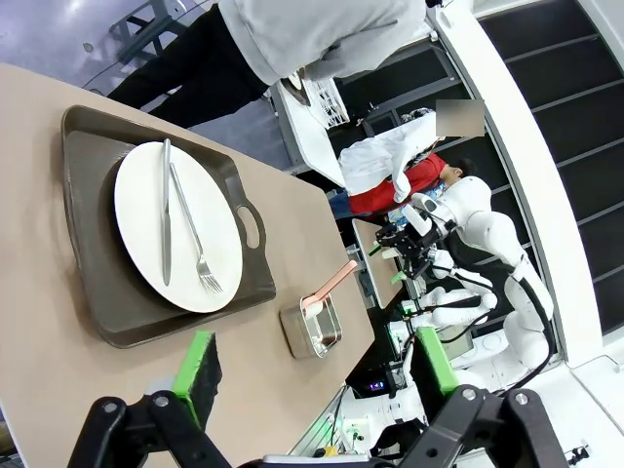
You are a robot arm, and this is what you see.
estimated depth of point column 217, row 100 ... 1.05 m
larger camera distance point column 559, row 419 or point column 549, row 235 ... Point column 549, row 235
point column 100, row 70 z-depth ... 1.40 m
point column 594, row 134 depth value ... 3.27 m
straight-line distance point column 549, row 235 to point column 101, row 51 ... 4.57 m
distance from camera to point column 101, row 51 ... 1.43 m
